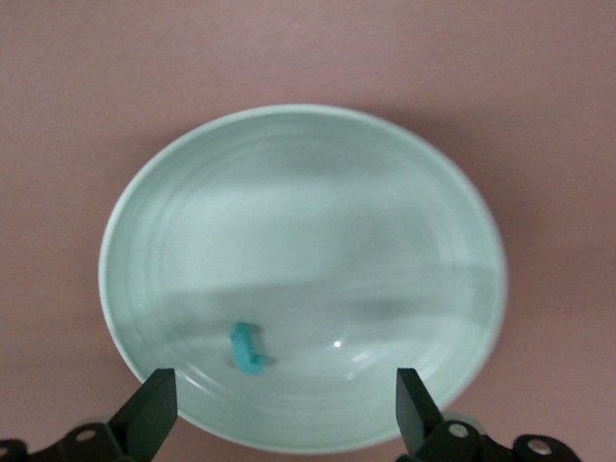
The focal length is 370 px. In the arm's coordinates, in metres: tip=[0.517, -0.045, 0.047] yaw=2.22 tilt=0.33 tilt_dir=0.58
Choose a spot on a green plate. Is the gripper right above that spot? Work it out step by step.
Green plate: at (288, 192)
Going straight down, the gripper lands at: (294, 309)
Error right in the picture: about 0.000 m
Error up in the picture: about 0.068 m
Picture right, in the arm's axes = (cos(yaw), sin(yaw)) = (cos(2.22), sin(2.22)) = (-0.605, 0.797)
Picture up, in the arm's axes = (-sin(yaw), cos(yaw)) = (-0.797, -0.605)
Move = error right * picture right + error up * picture up = 0.000 * (-0.605, 0.797) + 0.068 * (-0.797, -0.605) = (-0.054, -0.041) m
Target = tip + move = (0.517, -0.045) + (-0.054, -0.041) = (0.463, -0.086) m
Length of the move = sqrt((-0.054)^2 + (-0.041)^2) = 0.068 m
Lined up (within 0.02 m)? 0.068 >= 0.02, so no
